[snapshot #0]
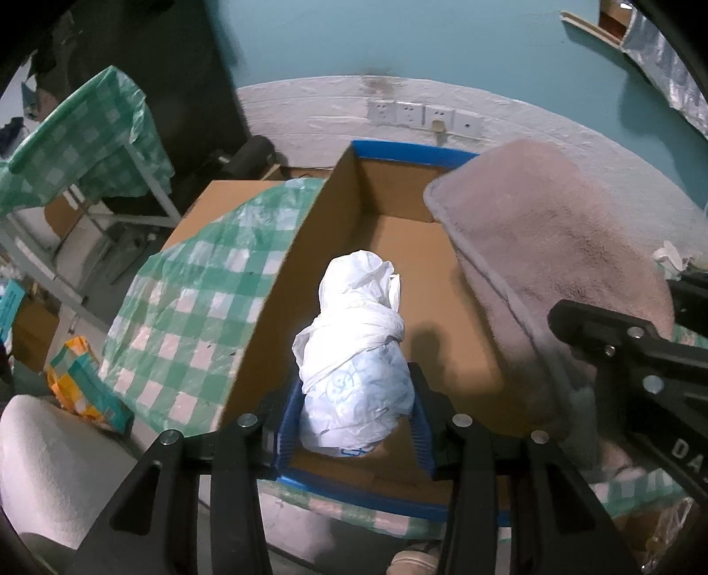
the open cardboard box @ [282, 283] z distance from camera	0.189 meters
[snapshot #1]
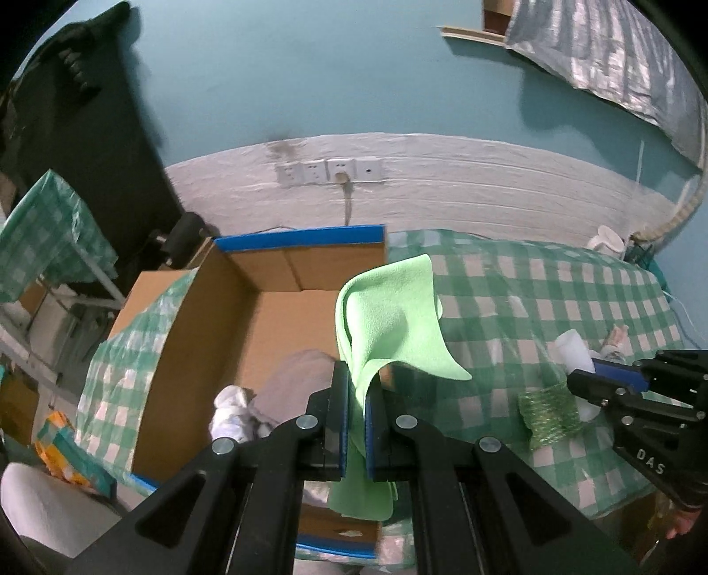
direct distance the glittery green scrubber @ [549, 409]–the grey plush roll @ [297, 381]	0.302 meters
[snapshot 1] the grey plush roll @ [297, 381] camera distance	0.276 meters
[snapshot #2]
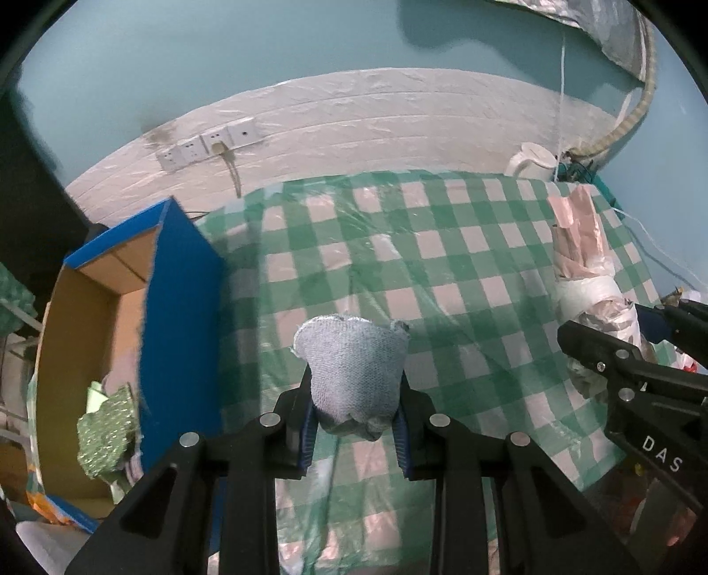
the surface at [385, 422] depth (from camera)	0.085 meters
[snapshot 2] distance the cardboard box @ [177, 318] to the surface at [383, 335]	0.177 meters
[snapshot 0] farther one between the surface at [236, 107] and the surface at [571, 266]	The surface at [236, 107]
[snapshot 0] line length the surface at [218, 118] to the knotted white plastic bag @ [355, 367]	1.013 meters
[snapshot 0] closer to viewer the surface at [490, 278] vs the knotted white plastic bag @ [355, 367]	The knotted white plastic bag @ [355, 367]
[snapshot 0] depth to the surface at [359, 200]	0.317 meters
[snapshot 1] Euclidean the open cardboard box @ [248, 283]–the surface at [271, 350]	0.114 meters
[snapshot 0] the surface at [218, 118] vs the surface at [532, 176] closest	The surface at [532, 176]
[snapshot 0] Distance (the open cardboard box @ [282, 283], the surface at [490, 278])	0.135 meters
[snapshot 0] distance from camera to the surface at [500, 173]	0.130 meters
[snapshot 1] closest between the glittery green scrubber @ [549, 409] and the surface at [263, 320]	The glittery green scrubber @ [549, 409]
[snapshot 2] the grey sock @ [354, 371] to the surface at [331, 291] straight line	0.187 meters
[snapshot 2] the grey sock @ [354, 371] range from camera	0.086 meters
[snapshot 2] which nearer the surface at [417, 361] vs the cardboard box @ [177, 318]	The cardboard box @ [177, 318]
